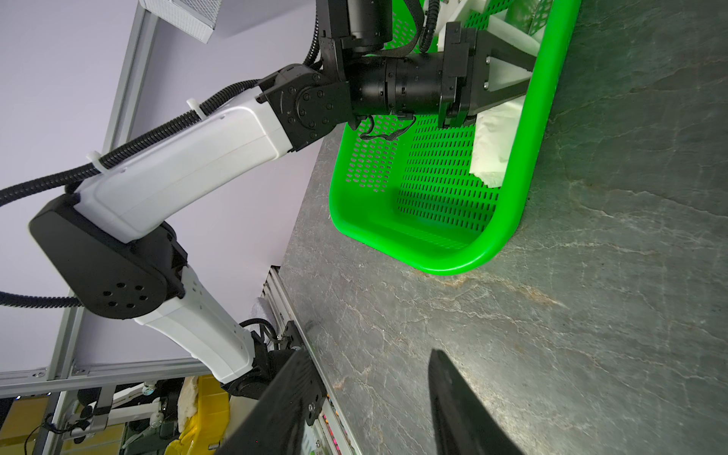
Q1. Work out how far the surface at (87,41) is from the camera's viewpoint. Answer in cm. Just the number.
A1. 44

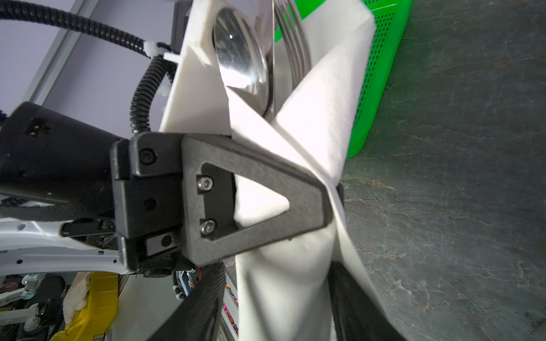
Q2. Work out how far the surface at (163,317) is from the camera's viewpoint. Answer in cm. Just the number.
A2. 50

